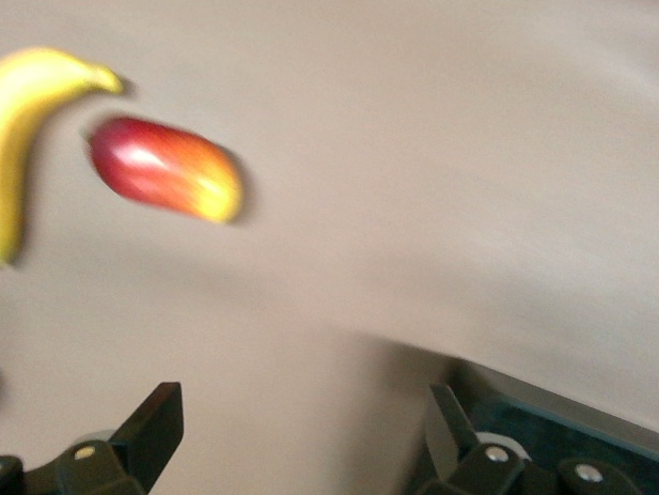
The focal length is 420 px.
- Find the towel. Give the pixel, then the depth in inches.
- towel not found
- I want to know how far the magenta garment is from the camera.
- no magenta garment visible
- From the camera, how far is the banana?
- 13 inches
